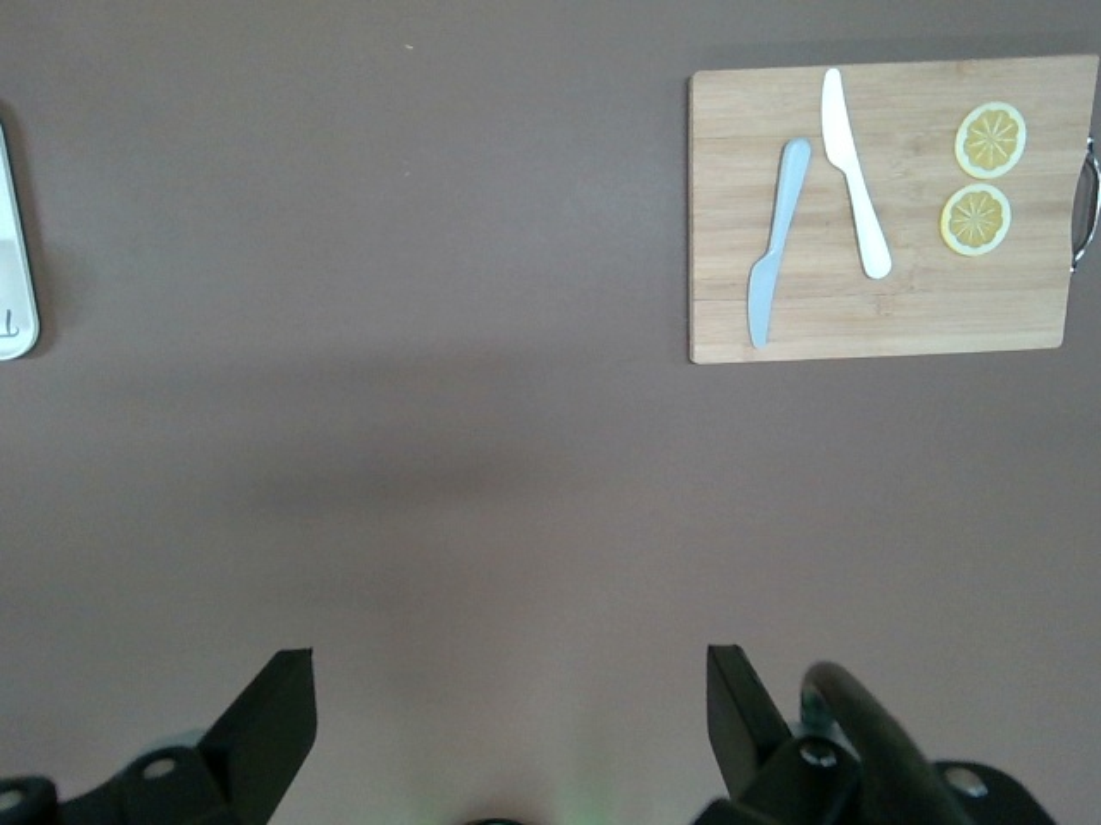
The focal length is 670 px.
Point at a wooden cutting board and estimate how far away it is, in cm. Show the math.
Pixel: (941, 301)
Endpoints: (887, 65), (899, 355)
Size in the image = √((899 − 887)² + (355 − 65)²) = 290 px
Real size ≈ 24.2 cm
Depth = focal length × real size ÷ size in the image = 670 × 24.2 ÷ 290 = 55.9 cm
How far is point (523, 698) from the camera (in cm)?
66.7
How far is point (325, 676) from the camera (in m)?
0.658
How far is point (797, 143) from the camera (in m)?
0.552
